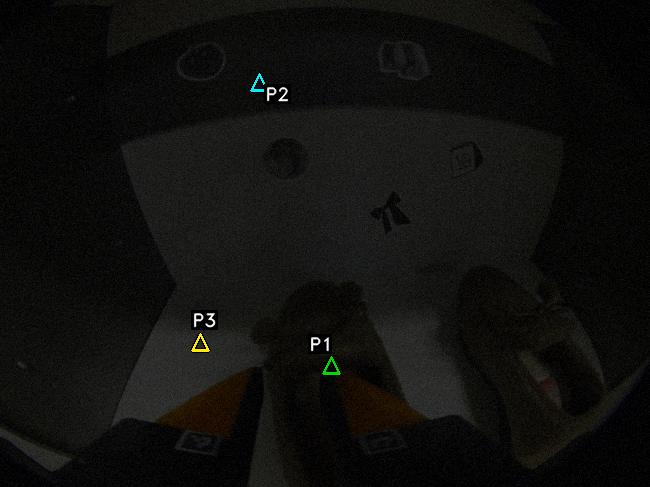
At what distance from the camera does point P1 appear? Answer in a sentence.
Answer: The camera sees point P1 at a depth of 5.2 in.
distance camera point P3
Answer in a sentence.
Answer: The picture puts point P3 at a depth of 8.6 in.
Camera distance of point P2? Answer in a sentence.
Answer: Seen from the camera, point P2 lies at a depth of 6.6 in.
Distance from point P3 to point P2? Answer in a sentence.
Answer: The actual distance between point P2 and point P3 is close to 10.7 in.
